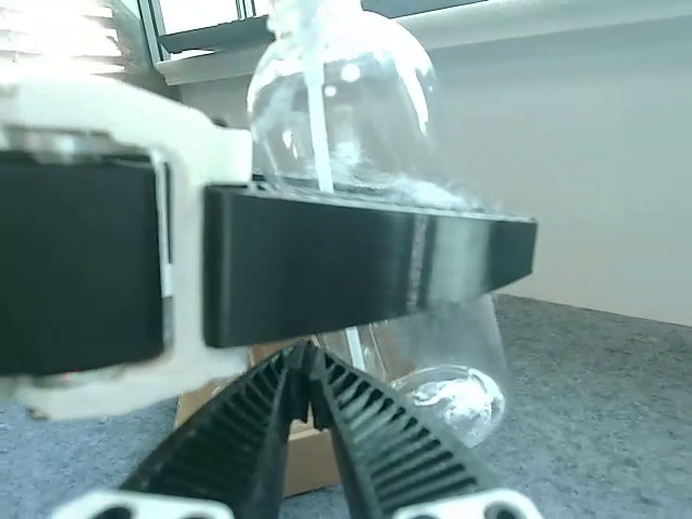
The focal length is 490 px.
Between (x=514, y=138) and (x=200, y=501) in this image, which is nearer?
(x=200, y=501)

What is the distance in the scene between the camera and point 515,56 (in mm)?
461

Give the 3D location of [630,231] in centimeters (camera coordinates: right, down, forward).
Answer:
(25.9, -2.7, 46.5)

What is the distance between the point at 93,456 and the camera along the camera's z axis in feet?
1.265

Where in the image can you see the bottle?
[346, 109]

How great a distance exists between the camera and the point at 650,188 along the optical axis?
0.444 metres

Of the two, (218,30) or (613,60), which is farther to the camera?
(218,30)

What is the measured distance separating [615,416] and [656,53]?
0.966 feet

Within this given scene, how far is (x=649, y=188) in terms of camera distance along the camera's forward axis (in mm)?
444

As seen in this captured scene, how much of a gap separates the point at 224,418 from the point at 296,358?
0.030m

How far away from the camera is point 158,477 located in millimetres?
80

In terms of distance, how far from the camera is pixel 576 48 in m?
0.432

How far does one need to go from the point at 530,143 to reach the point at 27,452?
52.8cm

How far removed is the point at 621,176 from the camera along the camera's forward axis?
453 millimetres

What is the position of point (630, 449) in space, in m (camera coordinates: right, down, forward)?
(0.182, 0.126, 0.327)

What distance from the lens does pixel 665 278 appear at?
461 mm

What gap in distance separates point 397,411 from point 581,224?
17.64 inches

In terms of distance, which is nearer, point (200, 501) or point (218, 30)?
point (200, 501)
